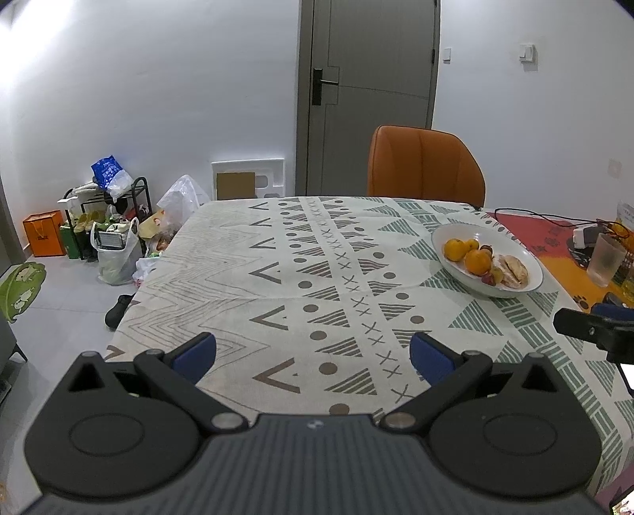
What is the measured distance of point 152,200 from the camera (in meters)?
1.74

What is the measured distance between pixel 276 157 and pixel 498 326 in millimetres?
1660

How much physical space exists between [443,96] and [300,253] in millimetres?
1698

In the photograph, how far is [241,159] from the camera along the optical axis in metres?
1.71

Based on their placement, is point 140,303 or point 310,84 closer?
point 140,303

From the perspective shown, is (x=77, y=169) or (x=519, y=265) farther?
(x=77, y=169)

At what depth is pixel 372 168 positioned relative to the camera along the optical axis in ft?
2.69

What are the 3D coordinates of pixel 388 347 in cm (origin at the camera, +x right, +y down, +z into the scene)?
(8.0, 9.0, 30.5)

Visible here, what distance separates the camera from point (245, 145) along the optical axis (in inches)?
65.68

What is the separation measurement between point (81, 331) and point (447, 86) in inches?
99.17

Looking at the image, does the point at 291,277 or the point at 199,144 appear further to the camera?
the point at 199,144

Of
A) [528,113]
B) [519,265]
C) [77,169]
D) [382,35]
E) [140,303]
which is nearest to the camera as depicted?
[140,303]

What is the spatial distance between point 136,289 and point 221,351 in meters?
1.51

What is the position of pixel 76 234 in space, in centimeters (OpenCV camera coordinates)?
(-165.9, -21.1, 155.0)

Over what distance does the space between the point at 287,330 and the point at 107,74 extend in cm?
201.9

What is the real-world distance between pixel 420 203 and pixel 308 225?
0.31 metres

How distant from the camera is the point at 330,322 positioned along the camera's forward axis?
1.111 feet

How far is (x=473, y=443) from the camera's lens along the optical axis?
4.7cm

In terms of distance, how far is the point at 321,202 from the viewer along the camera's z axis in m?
0.65

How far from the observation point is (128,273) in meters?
1.51

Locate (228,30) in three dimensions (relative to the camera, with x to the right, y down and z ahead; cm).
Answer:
(-49.7, -135.9, 125.4)

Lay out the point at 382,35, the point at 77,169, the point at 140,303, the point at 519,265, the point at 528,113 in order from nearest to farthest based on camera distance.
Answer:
the point at 140,303 < the point at 519,265 < the point at 528,113 < the point at 382,35 < the point at 77,169

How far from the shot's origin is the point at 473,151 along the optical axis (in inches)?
52.73
